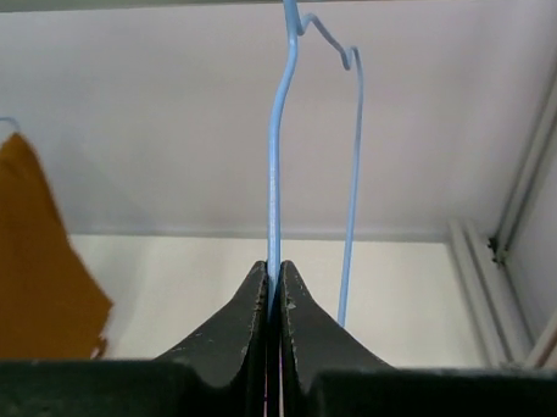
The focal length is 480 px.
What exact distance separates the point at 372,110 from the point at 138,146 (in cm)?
34.7

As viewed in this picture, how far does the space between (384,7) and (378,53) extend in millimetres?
56

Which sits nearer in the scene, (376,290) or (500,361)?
(500,361)

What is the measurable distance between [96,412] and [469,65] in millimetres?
650

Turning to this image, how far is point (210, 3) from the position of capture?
245mm

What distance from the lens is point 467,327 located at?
0.642 m

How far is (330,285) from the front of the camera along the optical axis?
2.325 ft

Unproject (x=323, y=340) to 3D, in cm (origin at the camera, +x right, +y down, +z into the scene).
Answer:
(0.8, 2.4, 8.6)

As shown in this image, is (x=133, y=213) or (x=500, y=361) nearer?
(x=500, y=361)

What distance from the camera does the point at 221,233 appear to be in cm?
80.6

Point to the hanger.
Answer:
(276,153)

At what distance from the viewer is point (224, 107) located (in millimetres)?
661

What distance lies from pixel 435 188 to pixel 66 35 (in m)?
0.560

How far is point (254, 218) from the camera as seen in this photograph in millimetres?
798

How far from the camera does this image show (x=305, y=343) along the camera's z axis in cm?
8.6

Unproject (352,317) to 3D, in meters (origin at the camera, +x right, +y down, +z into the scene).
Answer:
(0.104, 0.152, 0.665)

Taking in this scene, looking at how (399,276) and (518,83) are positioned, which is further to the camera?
(399,276)

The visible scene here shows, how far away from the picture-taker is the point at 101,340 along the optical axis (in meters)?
0.637
